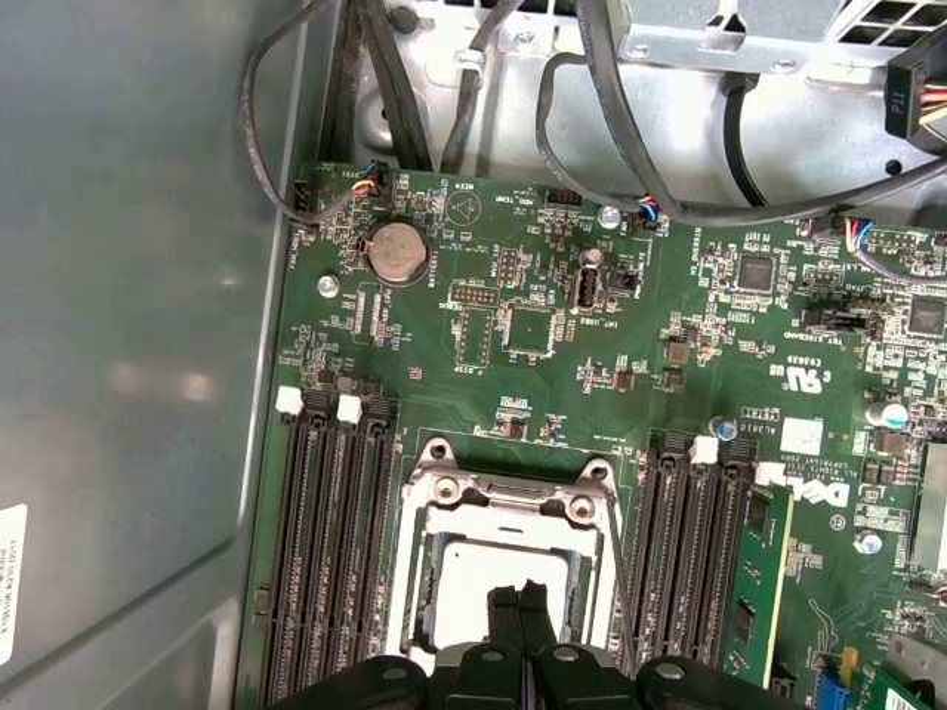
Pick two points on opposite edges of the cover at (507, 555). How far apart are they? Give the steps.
Real span: about 7.8 cm
Opposite edges: (396, 543), (620, 569)
Apparent span = sqrt((620 - 396)^2 + (569 - 543)^2) = 226 px
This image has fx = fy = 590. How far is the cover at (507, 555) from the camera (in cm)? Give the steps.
Depth = focal length * real span / apparent span = 590 * 7.8 / 226 = 20.4 cm
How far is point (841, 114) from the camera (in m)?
0.209
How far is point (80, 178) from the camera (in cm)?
11.1
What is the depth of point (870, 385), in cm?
19.7
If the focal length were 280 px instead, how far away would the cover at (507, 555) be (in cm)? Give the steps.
Depth = focal length * real span / apparent span = 280 * 7.8 / 226 = 9.7 cm
